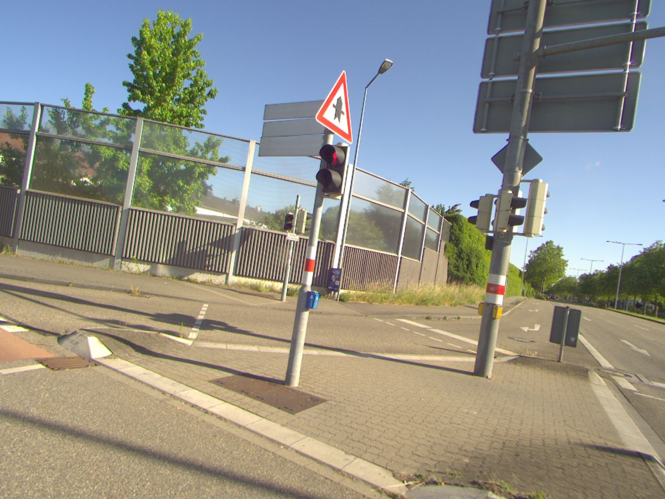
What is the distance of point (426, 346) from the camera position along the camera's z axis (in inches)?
361

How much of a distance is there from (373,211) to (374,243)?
1.37m

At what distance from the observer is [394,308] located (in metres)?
15.9

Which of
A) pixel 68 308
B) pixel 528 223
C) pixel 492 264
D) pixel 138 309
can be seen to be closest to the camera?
pixel 528 223

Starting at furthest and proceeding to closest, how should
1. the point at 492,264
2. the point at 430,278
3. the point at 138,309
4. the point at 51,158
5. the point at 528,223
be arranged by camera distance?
1. the point at 492,264
2. the point at 430,278
3. the point at 51,158
4. the point at 138,309
5. the point at 528,223

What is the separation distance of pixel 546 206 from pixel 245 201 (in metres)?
11.0

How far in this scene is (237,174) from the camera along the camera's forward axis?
15386 mm

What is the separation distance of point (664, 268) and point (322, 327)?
93.2m

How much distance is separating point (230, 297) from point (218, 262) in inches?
93.7

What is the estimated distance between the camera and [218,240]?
15.1 meters

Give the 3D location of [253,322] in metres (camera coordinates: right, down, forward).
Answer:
(-1.78, 1.61, 9.27)

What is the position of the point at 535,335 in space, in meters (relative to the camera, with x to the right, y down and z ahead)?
(7.21, 2.94, 14.45)

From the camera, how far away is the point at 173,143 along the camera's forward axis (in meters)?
18.5

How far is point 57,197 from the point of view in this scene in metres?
14.8

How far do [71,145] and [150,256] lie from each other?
4.95 metres

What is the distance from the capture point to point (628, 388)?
747 cm

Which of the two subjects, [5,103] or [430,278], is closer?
[5,103]

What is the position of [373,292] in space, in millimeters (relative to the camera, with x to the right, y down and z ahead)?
(1658, 1698, 16780)

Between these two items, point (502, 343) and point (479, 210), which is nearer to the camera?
point (479, 210)

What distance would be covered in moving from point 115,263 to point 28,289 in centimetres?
488

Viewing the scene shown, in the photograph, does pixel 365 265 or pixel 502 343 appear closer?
pixel 502 343

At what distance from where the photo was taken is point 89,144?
15.0 metres

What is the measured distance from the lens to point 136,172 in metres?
14.9
